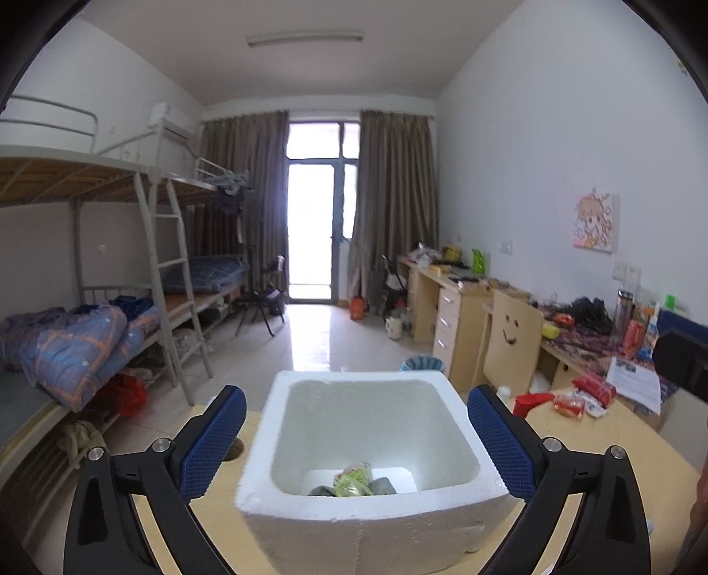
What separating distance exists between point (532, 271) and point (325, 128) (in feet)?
10.481

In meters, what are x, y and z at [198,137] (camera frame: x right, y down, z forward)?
(-2.234, -2.417, 2.816)

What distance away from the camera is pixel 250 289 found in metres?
3.412

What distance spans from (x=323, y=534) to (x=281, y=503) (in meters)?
0.032

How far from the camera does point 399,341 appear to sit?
8.590ft

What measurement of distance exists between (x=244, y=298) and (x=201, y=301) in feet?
1.823

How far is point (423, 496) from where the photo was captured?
0.131 m

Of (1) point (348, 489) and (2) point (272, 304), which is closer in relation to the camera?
(1) point (348, 489)

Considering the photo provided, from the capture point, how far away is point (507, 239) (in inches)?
72.05

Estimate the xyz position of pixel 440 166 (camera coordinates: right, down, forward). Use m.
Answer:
(1.101, -1.857, 3.105)

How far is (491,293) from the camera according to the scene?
5.004 feet

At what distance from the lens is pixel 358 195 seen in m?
3.267

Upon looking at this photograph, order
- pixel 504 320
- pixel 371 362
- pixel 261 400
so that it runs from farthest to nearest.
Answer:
1. pixel 371 362
2. pixel 261 400
3. pixel 504 320

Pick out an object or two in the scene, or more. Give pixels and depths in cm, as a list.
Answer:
- foam box [376,526]: 11.9 cm
- green bag [352,483]: 20.6 cm

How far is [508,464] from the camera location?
7.0cm

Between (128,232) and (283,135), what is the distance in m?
2.294

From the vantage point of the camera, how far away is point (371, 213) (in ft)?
10.864

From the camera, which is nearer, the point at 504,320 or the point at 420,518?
the point at 420,518
